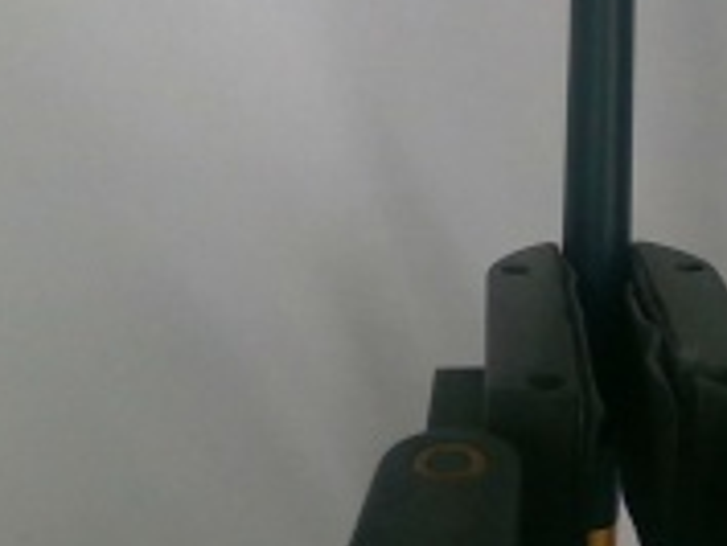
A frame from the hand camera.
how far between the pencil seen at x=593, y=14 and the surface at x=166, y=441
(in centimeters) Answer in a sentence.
Going straight from the pencil seen at x=593, y=14 to the surface at x=166, y=441 covers 11.0 cm.
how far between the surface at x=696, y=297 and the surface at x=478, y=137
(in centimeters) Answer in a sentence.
Going straight from the surface at x=696, y=297 to the surface at x=478, y=137 covers 6.7 cm.
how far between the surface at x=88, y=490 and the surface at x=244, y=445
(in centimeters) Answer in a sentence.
Going straight from the surface at x=88, y=490 to the surface at x=244, y=445 covers 2.8 cm.
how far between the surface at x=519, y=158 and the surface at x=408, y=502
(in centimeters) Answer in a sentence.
Going straight from the surface at x=519, y=158 to the surface at x=408, y=502 covers 9.0 cm.
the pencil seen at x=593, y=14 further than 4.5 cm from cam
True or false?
True
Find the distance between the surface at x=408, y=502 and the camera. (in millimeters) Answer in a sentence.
The surface at x=408, y=502 lies at roughly 64 mm from the camera.
